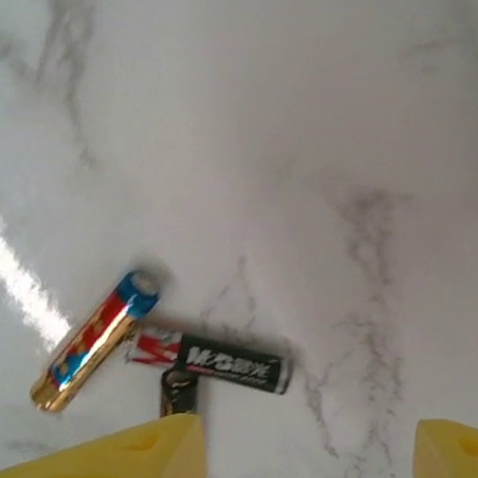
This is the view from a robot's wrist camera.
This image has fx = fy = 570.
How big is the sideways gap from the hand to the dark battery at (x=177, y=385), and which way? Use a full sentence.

Taken left-right from the claw, the dark battery at (x=177, y=385) is located 3.4 cm to the left.

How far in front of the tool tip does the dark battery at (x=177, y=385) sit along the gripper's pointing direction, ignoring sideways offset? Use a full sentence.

Looking down the gripper's axis, the fingertips are behind the dark battery at (x=177, y=385) by 4.6 cm.

